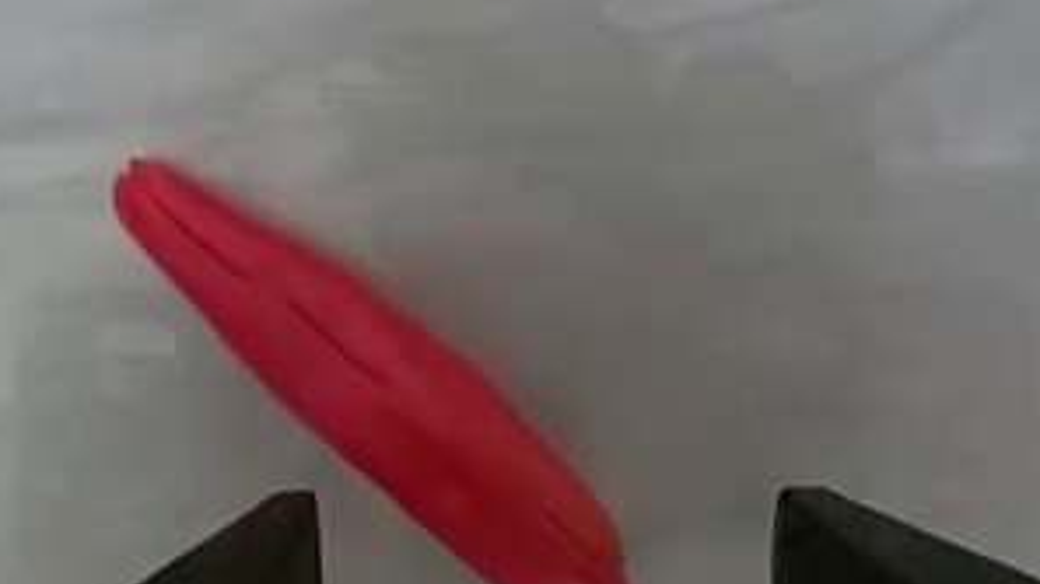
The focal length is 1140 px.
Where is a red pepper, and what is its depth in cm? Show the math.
Location: (355, 382)
Opposite edges: (327, 441), (425, 327)
Size in pixels = sqrt((425 - 327)^2 + (441 - 327)^2) = 150 px
Real size: about 1.4 cm
Distance from the camera = focal length * real size / size in pixels = 1140 * 1.4 / 150 = 10.6 cm
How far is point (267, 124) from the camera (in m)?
0.109
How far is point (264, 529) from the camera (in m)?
0.097
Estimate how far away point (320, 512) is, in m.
0.116
